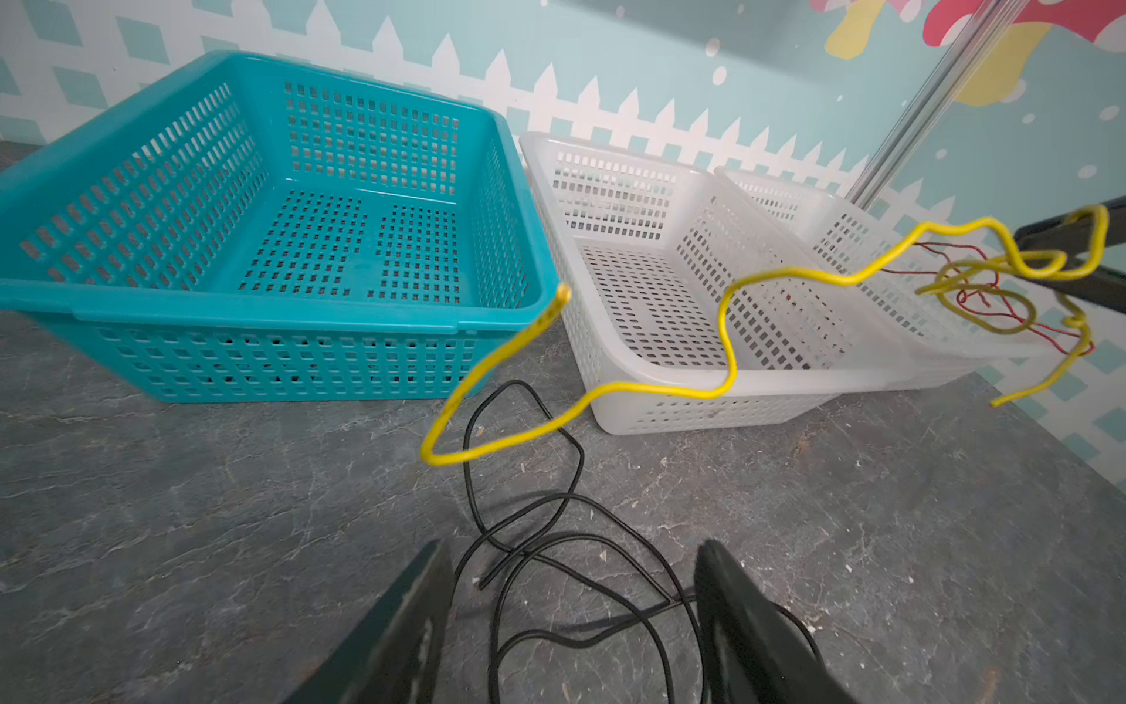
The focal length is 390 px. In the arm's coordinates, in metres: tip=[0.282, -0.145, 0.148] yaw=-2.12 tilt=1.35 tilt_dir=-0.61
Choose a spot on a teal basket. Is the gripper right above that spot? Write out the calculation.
Teal basket: pixel (279, 233)
Spot straight below the gripper: (486, 701)
Error right in the image ≈ -0.238 m
Error up in the image ≈ 0.301 m
Image right, in the arm's axes = (cos(yaw), sin(yaw)) = (cos(-2.12), sin(-2.12)) = (-0.522, -0.853)
Image up, in the arm's axes = (-sin(yaw), cos(yaw)) = (0.853, -0.522)
Move = error right * image right + error up * image up = -0.238 * (-0.522, -0.853) + 0.301 * (0.853, -0.522) = (0.381, 0.046) m
Goal = tip + move = (0.282, -0.145) + (0.381, 0.046) = (0.663, -0.099) m
Length of the move = sqrt(0.381^2 + 0.046^2) = 0.384 m
Lined up (within 0.02 m)? 0.384 >= 0.02, so no
